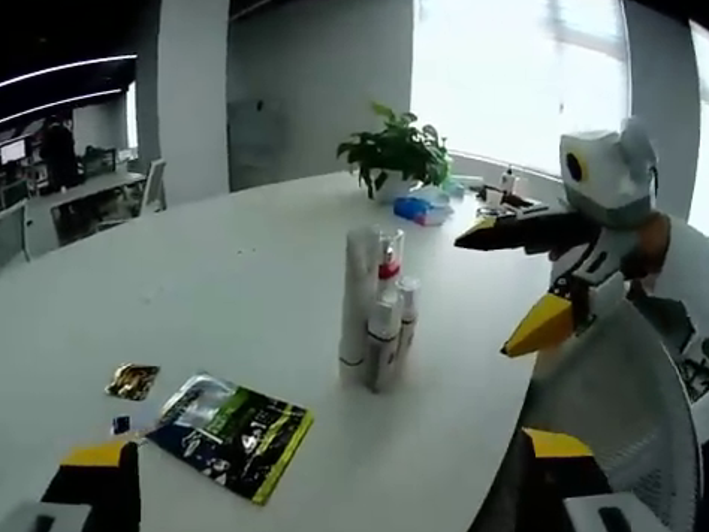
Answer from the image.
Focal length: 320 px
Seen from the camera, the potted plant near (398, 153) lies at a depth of 103 cm.
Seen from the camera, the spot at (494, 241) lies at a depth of 28 cm.
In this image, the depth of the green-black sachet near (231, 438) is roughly 26 cm.
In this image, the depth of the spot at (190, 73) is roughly 228 cm.
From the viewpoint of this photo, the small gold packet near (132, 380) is 31 cm away.
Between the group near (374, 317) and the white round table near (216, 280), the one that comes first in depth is the group.
